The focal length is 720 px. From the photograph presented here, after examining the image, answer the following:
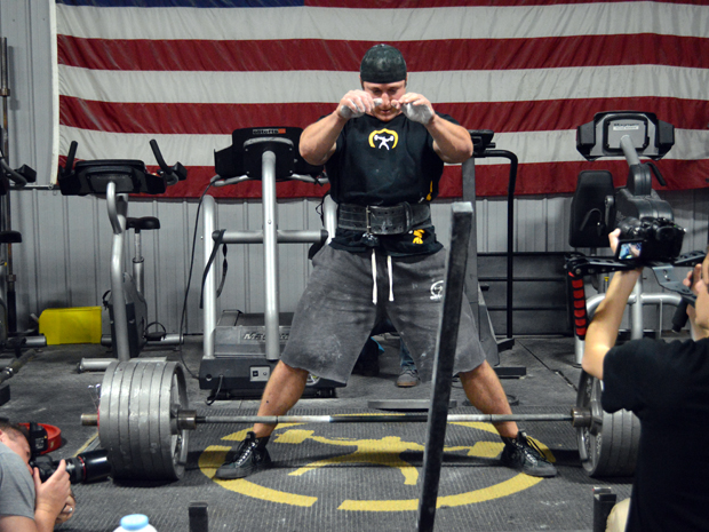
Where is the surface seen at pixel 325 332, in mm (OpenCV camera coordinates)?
(-102, 233, 2537)

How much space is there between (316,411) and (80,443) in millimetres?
1057

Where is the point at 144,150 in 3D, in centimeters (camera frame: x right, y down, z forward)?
(-144, -79, 497)

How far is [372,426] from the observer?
326cm

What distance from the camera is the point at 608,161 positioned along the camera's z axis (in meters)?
4.97

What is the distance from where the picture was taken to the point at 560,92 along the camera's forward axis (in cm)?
501

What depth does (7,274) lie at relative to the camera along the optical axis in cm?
511

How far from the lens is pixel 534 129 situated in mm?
5010

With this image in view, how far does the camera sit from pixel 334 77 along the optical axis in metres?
4.99

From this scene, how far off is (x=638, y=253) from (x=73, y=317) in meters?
4.52

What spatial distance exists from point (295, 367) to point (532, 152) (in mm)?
3071

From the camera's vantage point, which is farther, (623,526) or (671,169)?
(671,169)

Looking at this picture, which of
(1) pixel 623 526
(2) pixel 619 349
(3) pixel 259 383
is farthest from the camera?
(3) pixel 259 383

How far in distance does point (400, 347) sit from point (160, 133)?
2202mm

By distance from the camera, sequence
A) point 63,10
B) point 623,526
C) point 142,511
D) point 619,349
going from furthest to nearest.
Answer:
point 63,10 → point 142,511 → point 623,526 → point 619,349

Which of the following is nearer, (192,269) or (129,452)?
(129,452)

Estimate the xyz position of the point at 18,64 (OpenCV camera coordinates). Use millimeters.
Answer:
(-2360, -1415, 5082)

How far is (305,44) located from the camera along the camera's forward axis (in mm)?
4980

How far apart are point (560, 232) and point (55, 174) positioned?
361 cm

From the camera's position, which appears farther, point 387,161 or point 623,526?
point 387,161

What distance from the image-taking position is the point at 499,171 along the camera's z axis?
16.6 ft

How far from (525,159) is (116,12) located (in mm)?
2976

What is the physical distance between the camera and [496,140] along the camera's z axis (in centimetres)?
502
